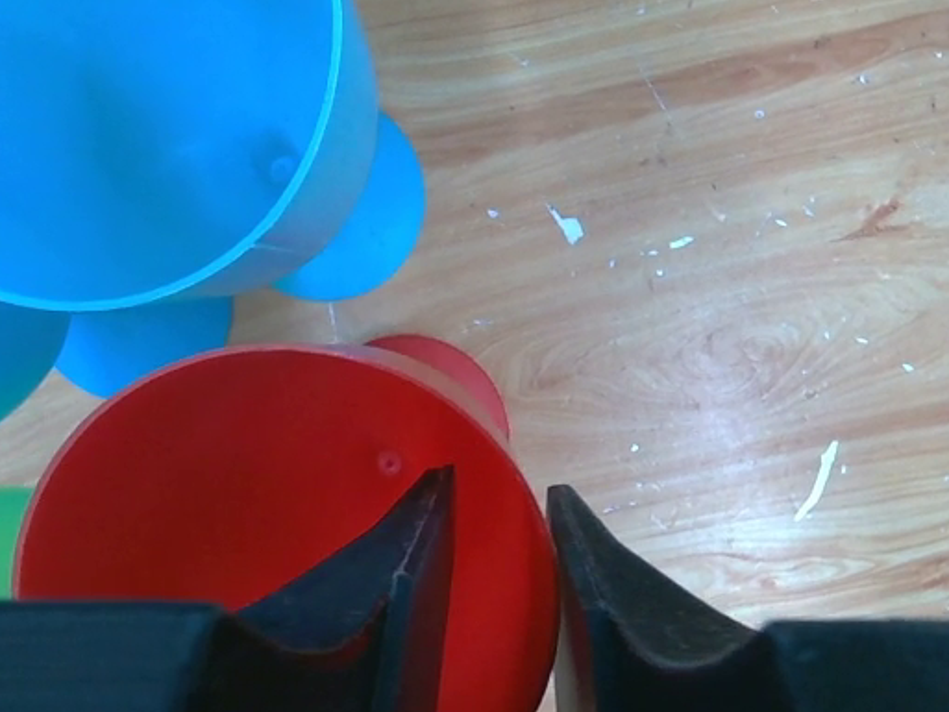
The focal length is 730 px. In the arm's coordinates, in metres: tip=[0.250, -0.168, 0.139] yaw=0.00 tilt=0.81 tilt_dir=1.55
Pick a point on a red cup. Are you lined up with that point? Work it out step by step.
Red cup: at (241, 463)
Going straight down, the gripper lands at: (497, 490)
Gap right in the image ≈ -0.051 m
Gap up in the image ≈ 0.007 m
Image right, in the arm's axes = (cos(yaw), sin(yaw)) = (cos(0.00), sin(0.00)) = (1.000, 0.000)
Image up, in the arm's axes = (-sin(yaw), cos(yaw)) = (0.000, 1.000)
Move = gap right * image right + gap up * image up = -0.051 * (1.000, 0.000) + 0.007 * (0.000, 1.000) = (-0.051, 0.007) m
Goal = tip + move = (0.250, -0.168) + (-0.051, 0.007) = (0.199, -0.161) m
Length of the move = sqrt((-0.051)^2 + 0.007^2) = 0.051 m
Lined up (within 0.02 m)? 0.051 >= 0.02, so no
